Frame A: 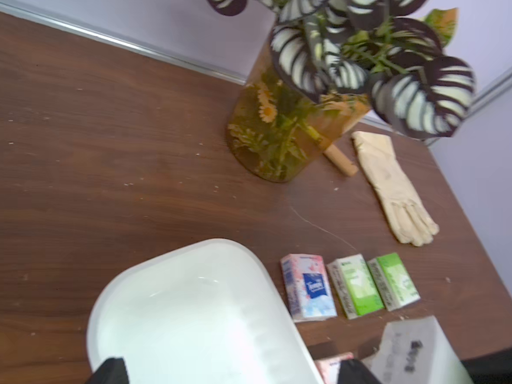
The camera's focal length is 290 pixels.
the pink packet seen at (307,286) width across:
2 inches.
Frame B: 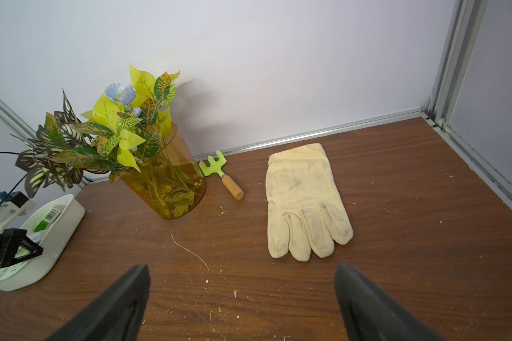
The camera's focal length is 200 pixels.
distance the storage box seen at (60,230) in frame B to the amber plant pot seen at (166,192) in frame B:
15 inches.
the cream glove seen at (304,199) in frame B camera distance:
15 inches.
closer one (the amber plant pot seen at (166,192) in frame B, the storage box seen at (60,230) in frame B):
The amber plant pot.
